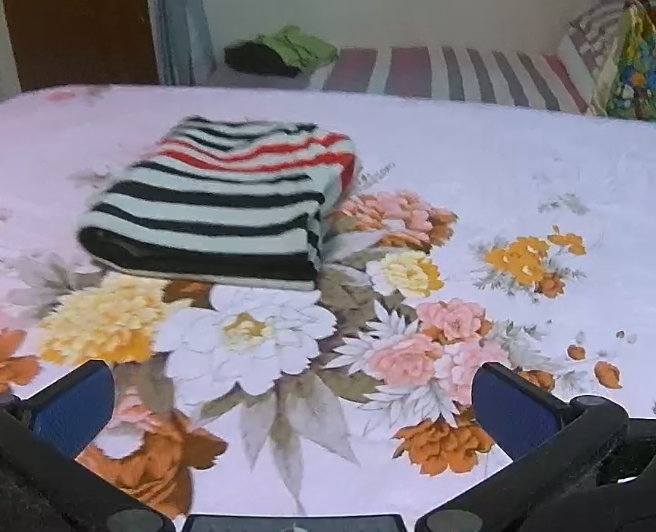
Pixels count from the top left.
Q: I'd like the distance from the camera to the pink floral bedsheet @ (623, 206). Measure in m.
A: 0.556 m
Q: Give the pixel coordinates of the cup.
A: I can't see the cup here.
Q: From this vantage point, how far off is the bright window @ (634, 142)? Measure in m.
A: I can't answer that: there isn't a bright window in the photo.
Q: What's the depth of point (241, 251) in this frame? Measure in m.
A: 0.486 m
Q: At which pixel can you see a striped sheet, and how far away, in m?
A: (442, 69), 1.815 m
